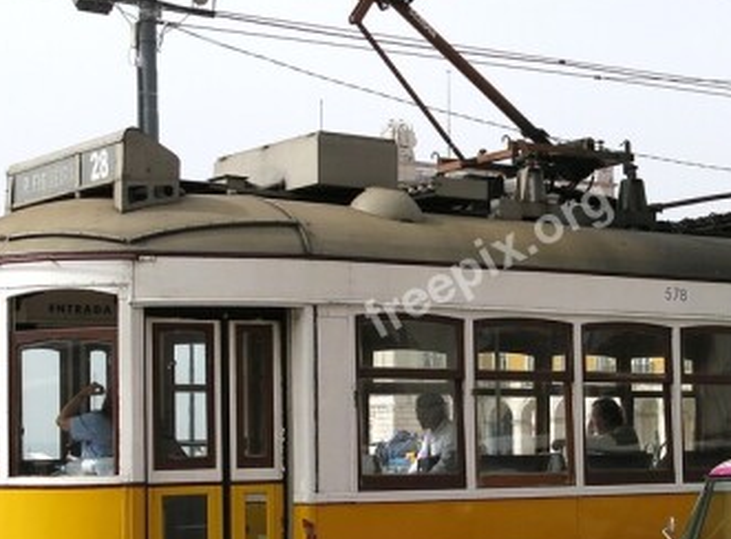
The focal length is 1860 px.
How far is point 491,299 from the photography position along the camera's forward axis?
38.5 ft

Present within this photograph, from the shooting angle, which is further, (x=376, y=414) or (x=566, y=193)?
(x=566, y=193)

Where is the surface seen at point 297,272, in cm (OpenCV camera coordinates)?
(-40, 2, 1101)

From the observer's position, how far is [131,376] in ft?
34.7

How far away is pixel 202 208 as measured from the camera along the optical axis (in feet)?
36.5

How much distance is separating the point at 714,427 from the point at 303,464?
3.37 meters

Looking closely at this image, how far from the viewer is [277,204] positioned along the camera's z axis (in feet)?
37.7

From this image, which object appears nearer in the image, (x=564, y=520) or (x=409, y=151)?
(x=564, y=520)

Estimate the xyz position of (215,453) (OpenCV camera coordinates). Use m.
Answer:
(-0.86, 1.06, 10.76)

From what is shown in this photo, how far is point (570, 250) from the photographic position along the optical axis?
12213 millimetres

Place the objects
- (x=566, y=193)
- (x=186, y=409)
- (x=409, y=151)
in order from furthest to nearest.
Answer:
1. (x=409, y=151)
2. (x=566, y=193)
3. (x=186, y=409)

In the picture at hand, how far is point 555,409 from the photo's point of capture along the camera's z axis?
1197cm

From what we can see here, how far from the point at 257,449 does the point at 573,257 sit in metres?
2.64

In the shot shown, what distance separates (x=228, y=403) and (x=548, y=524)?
233 cm

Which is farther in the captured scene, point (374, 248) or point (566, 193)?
point (566, 193)

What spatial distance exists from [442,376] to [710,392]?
2.29 m

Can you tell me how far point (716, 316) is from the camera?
41.8ft

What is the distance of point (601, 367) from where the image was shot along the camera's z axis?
1220cm

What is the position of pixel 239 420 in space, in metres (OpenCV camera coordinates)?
(-0.73, 0.88, 10.87)

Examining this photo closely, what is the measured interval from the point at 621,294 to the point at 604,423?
867mm

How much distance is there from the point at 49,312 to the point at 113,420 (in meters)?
0.79

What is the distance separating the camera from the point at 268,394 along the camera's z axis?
11.0 meters

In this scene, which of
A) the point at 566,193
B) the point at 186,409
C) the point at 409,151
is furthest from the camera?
the point at 409,151
